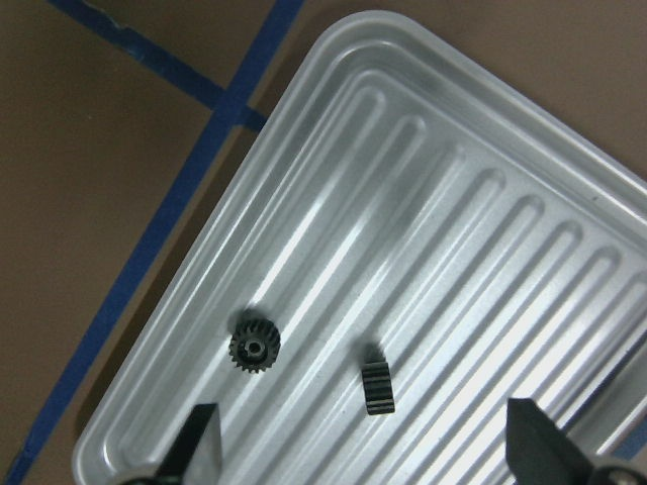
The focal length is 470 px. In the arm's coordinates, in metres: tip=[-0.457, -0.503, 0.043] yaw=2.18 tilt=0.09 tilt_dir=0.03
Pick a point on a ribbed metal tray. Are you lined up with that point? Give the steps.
Ribbed metal tray: at (455, 202)
Where the gripper would land: (358, 354)
Error right in the image: about 0.040 m
Error up in the image: about 0.068 m
Image right, in the arm's axes = (cos(yaw), sin(yaw)) = (cos(2.18), sin(2.18)) = (-0.572, 0.820)
Image up, in the arm's axes = (-sin(yaw), cos(yaw)) = (-0.820, -0.572)
Move = error right * image right + error up * image up = 0.040 * (-0.572, 0.820) + 0.068 * (-0.820, -0.572) = (-0.079, -0.006) m
Target = tip + move = (-0.457, -0.503) + (-0.079, -0.006) = (-0.536, -0.509) m
Distance to move = sqrt((-0.079)^2 + (-0.006)^2) = 0.079 m
Lined up (within 0.02 m)? 0.079 >= 0.02, so no
